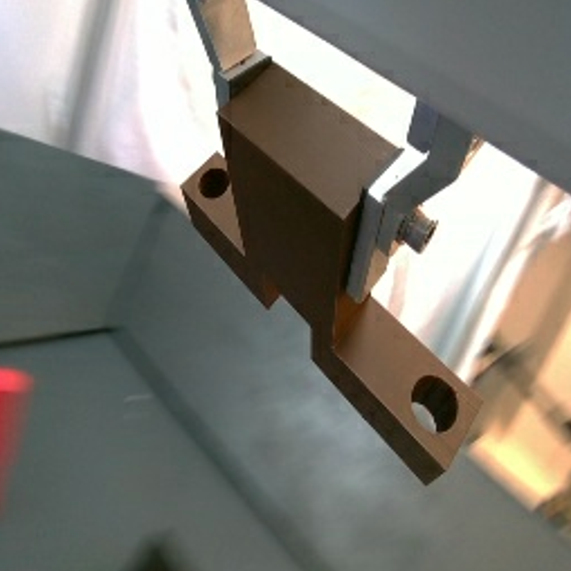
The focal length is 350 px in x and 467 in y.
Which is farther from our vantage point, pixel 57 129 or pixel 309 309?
pixel 57 129

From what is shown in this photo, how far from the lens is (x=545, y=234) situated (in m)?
0.518

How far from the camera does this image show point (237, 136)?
125mm

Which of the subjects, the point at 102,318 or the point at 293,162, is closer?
the point at 293,162

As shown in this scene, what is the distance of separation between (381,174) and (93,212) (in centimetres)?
54.0

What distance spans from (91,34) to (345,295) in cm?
98.3

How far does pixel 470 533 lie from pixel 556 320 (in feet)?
5.027

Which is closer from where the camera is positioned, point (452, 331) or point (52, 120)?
point (452, 331)

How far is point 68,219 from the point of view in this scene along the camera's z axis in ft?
1.633

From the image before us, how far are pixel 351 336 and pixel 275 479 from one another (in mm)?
317

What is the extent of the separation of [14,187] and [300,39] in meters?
0.520

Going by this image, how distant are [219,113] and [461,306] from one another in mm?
467

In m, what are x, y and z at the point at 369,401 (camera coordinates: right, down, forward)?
(0.037, 0.039, 0.157)

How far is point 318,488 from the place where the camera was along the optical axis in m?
0.426

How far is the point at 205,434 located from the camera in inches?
18.09

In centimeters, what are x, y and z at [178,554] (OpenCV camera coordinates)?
(-10.2, 19.3, 33.1)

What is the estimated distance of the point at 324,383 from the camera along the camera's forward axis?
0.488 meters

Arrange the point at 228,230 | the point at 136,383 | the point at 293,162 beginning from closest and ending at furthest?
1. the point at 293,162
2. the point at 228,230
3. the point at 136,383

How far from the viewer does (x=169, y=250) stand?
1.976 ft

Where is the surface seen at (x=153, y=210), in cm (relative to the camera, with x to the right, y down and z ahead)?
(-24.4, -10.5, 64.7)

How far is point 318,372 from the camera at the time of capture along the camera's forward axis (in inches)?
19.52

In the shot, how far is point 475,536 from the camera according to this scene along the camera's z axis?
40.2 centimetres

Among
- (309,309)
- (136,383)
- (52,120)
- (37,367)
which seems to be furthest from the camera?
(52,120)
